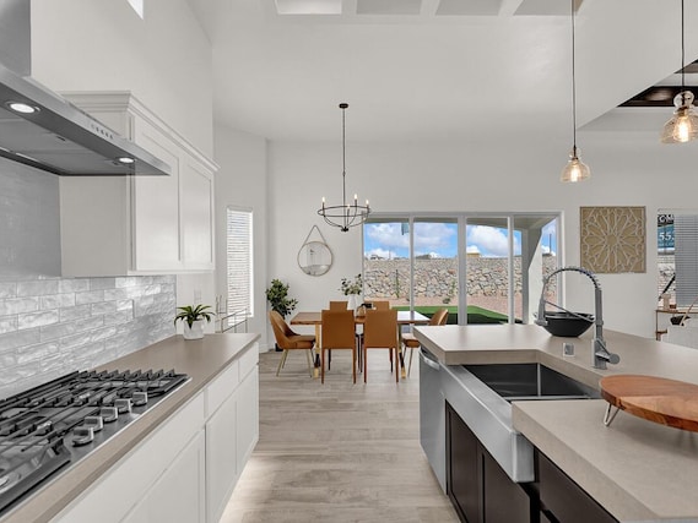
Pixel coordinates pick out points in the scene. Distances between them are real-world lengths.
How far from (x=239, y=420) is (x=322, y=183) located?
15.9 feet

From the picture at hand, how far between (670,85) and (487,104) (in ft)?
7.80

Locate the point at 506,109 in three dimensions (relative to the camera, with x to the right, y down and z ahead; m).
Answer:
(2.05, -1.98, 5.41)

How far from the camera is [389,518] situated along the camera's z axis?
7.21 feet

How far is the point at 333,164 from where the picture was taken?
22.0 ft

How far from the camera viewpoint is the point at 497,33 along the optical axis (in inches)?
142

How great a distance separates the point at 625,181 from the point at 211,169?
674 centimetres

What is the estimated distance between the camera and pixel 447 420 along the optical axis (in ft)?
7.37

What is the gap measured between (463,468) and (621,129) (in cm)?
655

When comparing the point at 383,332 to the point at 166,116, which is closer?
the point at 166,116

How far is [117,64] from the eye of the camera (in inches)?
87.0

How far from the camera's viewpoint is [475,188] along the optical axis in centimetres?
682

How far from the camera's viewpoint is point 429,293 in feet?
22.4

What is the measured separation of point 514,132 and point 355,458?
17.9ft

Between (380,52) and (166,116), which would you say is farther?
(380,52)

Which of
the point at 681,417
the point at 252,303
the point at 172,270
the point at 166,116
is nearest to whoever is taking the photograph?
the point at 681,417

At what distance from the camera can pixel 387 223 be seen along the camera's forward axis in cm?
683

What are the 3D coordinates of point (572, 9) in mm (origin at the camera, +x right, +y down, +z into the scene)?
(1702, -1926, 3166)

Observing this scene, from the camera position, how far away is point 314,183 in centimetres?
669

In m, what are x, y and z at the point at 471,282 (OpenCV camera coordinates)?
(2.03, 0.35, 6.87)

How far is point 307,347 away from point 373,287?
217 centimetres

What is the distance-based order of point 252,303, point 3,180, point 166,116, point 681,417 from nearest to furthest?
1. point 681,417
2. point 3,180
3. point 166,116
4. point 252,303

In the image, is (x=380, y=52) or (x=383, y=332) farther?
(x=383, y=332)
